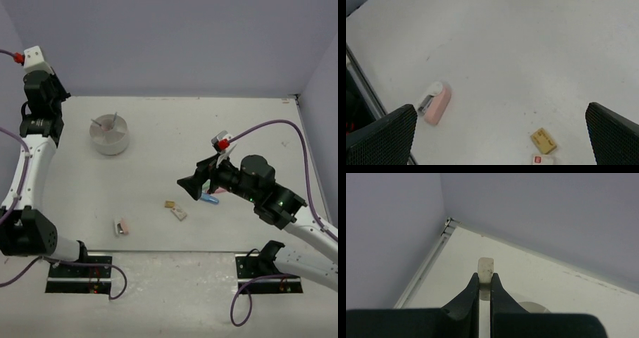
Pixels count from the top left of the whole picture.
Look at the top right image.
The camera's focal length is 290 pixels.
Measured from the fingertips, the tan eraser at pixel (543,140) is 27 cm away.
